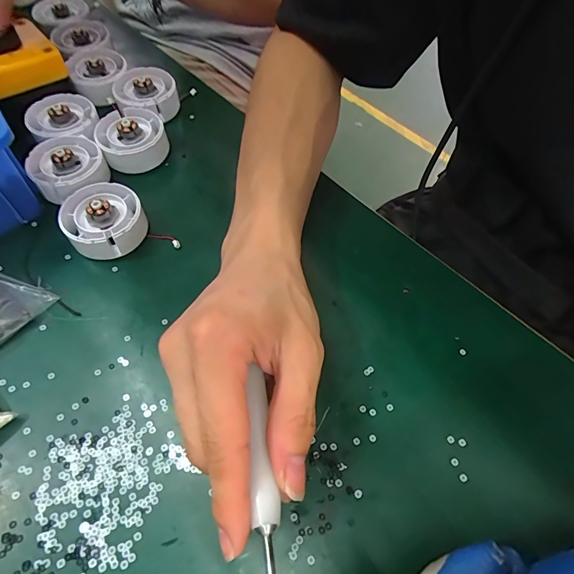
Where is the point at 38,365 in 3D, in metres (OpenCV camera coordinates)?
(-0.151, 0.048, 0.232)

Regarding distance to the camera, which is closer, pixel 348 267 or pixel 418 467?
pixel 418 467

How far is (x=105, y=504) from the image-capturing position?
0.650ft

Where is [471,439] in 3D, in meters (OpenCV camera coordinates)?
(0.107, 0.089, 0.222)

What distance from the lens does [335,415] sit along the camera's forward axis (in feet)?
0.745

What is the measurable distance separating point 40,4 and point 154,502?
0.502m

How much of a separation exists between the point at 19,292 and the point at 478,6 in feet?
1.141

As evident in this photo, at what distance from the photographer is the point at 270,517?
6.27 inches

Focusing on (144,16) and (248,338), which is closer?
(248,338)

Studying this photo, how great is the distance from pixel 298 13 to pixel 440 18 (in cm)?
10.9

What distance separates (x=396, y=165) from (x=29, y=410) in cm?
125.6

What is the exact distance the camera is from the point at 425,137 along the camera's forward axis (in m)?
0.470

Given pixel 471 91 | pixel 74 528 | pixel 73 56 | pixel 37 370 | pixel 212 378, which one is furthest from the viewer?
pixel 73 56

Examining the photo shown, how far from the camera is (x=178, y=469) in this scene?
0.209 m

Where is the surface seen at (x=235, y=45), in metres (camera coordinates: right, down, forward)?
(-0.076, -0.357, 0.568)

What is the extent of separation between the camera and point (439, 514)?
0.205 metres

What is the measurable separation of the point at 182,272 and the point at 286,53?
19.0 centimetres

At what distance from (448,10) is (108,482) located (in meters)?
0.374

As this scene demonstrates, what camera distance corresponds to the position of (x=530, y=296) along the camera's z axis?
333 mm

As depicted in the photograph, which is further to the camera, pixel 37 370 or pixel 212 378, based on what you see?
pixel 37 370

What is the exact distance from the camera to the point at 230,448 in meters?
0.155

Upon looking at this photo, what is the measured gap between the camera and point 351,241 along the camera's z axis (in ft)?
0.959

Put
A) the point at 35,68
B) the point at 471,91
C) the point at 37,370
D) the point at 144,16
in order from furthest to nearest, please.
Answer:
1. the point at 144,16
2. the point at 35,68
3. the point at 471,91
4. the point at 37,370
